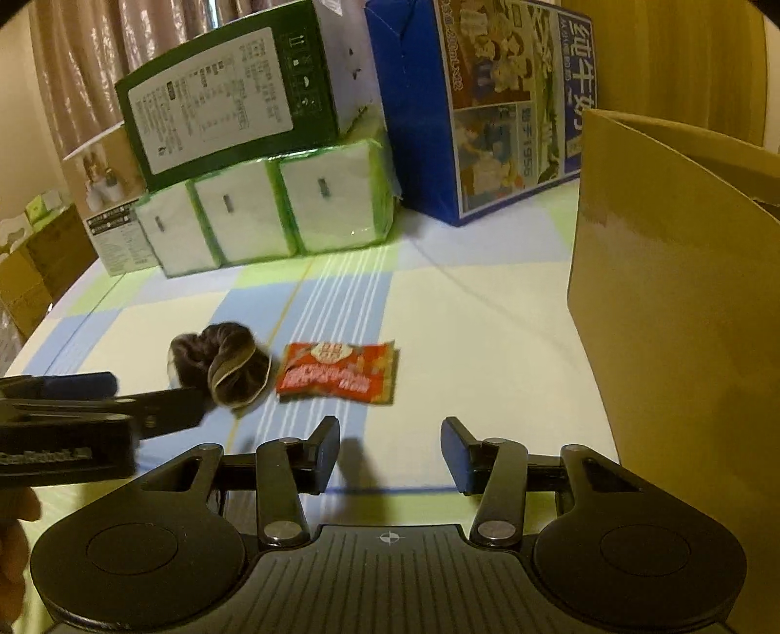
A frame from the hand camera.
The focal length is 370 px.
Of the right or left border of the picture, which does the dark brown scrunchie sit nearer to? left
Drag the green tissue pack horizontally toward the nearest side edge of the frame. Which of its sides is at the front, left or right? left
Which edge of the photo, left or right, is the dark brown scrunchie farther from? right
